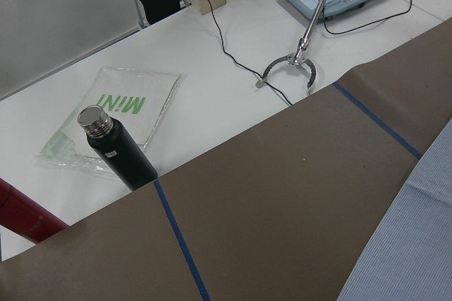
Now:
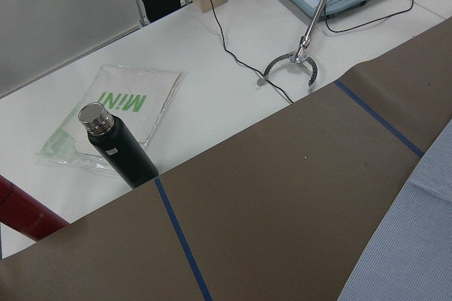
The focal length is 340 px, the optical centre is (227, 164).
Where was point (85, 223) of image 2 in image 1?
[85, 226]
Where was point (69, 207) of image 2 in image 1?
[69, 210]
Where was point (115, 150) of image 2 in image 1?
[115, 153]
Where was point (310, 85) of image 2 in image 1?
[309, 87]
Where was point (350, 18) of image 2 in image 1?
[349, 20]
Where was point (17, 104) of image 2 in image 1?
[16, 107]
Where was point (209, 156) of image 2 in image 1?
[208, 158]
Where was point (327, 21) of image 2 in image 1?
[325, 23]
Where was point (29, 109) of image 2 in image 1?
[29, 112]
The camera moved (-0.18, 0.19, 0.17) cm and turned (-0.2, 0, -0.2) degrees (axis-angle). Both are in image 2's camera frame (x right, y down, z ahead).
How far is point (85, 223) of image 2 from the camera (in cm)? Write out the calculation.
Match in image 1: (85, 226)
Lens distortion: small
Without the rotation = (85, 226) rotated by (0.2, 0, 0.2) degrees = (85, 224)
Parallax in y = 224 − 223 = 1 px, too small to triangulate
Estimated depth ≈ 61.8 cm
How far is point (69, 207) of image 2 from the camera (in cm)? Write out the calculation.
Match in image 1: (69, 210)
Lens distortion: small
Without the rotation = (69, 210) rotated by (0.2, 0, 0.2) degrees = (69, 208)
Parallax in y = 208 − 207 = 1 px, too small to triangulate
Estimated depth ≈ 77.6 cm
